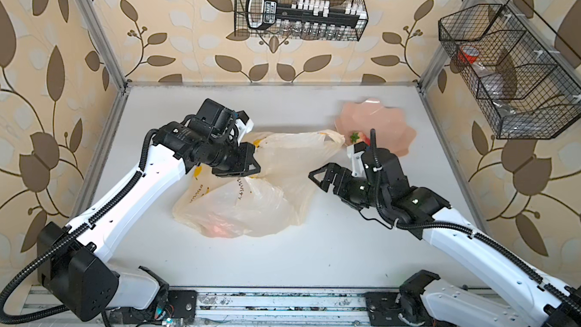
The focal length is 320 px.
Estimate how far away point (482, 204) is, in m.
0.962
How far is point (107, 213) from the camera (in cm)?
43.9
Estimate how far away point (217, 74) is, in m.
1.224
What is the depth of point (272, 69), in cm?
121.0
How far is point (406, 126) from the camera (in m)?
1.066
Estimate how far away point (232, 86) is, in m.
1.224
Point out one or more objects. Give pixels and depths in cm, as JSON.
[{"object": "black white tool set", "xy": [290, 17], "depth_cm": 85.4}]
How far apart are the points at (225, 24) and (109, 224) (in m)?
0.594
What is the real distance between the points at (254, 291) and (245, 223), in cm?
16.9
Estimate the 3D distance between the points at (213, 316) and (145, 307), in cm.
19.7
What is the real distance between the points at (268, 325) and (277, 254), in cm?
16.0
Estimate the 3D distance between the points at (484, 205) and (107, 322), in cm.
107.8
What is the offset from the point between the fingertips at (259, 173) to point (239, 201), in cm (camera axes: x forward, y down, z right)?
0.1, 6.6, -4.7
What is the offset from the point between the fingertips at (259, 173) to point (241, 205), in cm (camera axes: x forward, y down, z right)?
0.5, 7.6, -4.3
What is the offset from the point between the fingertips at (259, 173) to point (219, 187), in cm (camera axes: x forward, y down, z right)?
2.8, 4.0, -9.8
